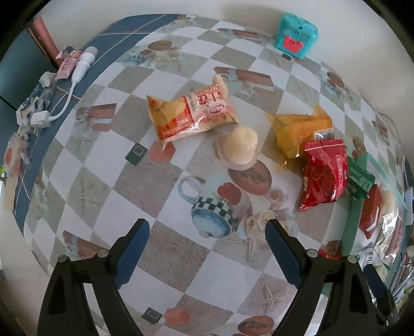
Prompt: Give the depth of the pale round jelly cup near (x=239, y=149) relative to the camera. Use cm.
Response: Roughly 14.7 cm.

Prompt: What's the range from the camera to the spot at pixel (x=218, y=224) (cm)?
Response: Roughly 16.0 cm.

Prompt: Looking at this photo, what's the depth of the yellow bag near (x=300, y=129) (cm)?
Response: Roughly 13.8 cm.

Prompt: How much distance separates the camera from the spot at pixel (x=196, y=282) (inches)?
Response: Roughly 5.7 in.

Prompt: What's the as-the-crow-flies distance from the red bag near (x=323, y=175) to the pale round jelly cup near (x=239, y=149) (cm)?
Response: Roughly 10.1 cm.

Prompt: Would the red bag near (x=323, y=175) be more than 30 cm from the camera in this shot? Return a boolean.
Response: False

